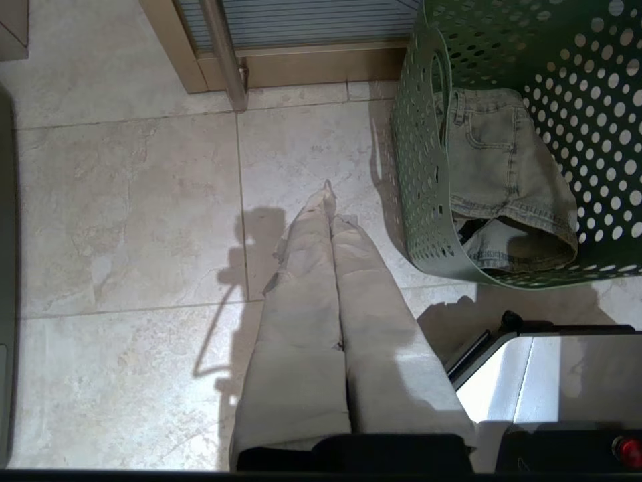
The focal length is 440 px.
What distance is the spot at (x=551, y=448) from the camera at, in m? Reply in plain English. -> Relative to the camera, the spot at (x=551, y=448) sits at a depth of 0.470 m.
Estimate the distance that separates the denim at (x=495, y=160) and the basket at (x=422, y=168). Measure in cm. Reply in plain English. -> The Euclidean distance from the denim at (x=495, y=160) to the basket at (x=422, y=168) measures 19.2 cm.
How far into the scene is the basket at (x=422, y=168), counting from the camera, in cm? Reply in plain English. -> The depth of the basket at (x=422, y=168) is 56.1 cm.
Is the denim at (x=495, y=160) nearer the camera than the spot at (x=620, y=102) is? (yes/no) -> no
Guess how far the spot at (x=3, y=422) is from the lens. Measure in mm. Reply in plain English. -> The estimated depth of the spot at (x=3, y=422) from the camera is 657 mm.
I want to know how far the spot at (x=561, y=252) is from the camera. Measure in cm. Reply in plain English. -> The spot at (x=561, y=252) lies at roughly 63.2 cm from the camera.
